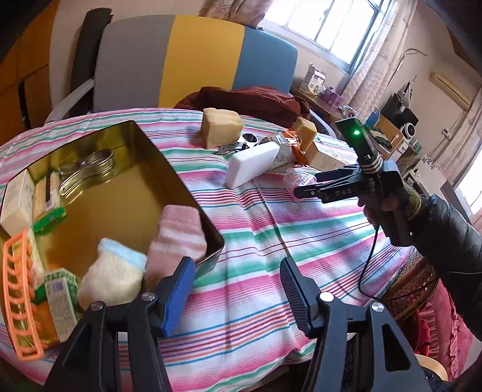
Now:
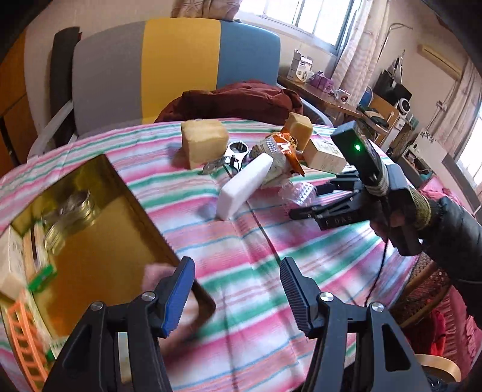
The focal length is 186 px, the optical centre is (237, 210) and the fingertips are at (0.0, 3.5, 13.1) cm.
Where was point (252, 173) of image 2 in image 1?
[260, 151]
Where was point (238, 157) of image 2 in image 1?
[249, 145]
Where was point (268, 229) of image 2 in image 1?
[271, 204]
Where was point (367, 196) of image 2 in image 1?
[363, 175]
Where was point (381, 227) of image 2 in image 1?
[373, 215]
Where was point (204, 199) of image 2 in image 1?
[216, 172]
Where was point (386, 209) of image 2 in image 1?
[379, 190]
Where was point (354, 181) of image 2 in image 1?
[353, 170]
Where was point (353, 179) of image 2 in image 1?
[352, 168]
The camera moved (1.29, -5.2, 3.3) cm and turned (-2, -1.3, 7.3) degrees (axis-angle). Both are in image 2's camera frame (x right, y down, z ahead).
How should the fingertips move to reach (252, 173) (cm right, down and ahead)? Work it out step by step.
Same point in image 1: (260, 151)
Lens distortion: small
With the camera's turn undone = (260, 151) rotated by (2, 1.3, -7.3) degrees = (256, 141)
Shift in y = 141 - 173 = -32 px
Pixels from centre = 141 - 210 = -69 px
Depth = (focal length × move down - pixels from centre × move ahead) / shift = (186 × (-5.2) - (-69) × 3.3) / (-32) = (-967.2 - (-227.7)) / (-32) = -739.5 / (-32) = 23.1 cm
Right of the camera ≈ 2.0 cm
Down from the camera ≈ -4.8 cm
Offset = (right, down, depth) - fingertips = (2.0, -4.8, 23.1) - (0.0, 3.5, 13.1) = (2.0, -8.3, 10.0) cm
Between the fingers? no
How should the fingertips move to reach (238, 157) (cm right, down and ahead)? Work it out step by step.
Same point in image 1: (249, 145)
Lens distortion: too large to triangulate
Depth by eye ≈ 31.4 cm
Right of the camera ≈ 0.3 cm
Down from the camera ≈ -9.2 cm
Offset = (right, down, depth) - fingertips = (0.3, -9.2, 31.4) - (0.0, 3.5, 13.1) = (0.3, -12.7, 18.3) cm
Between the fingers? no
